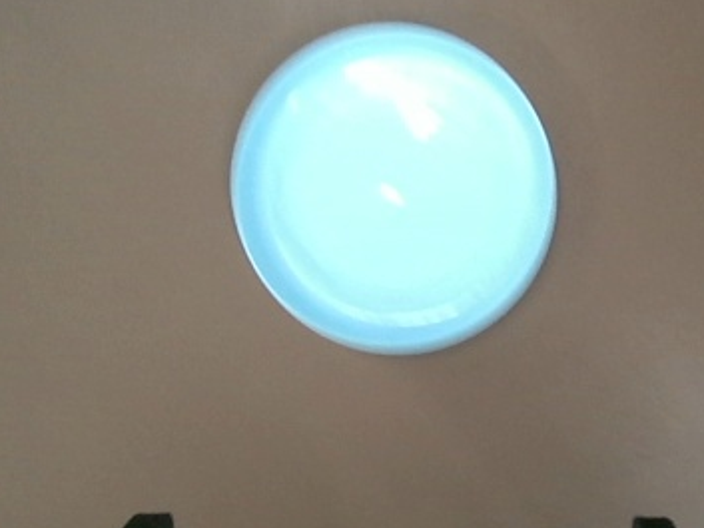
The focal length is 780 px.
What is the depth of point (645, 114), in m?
0.456
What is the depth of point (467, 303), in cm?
45.5
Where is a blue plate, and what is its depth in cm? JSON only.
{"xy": [393, 186], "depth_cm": 45.7}
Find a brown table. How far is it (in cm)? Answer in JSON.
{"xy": [46, 78], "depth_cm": 45.7}
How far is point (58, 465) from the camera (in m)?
0.476
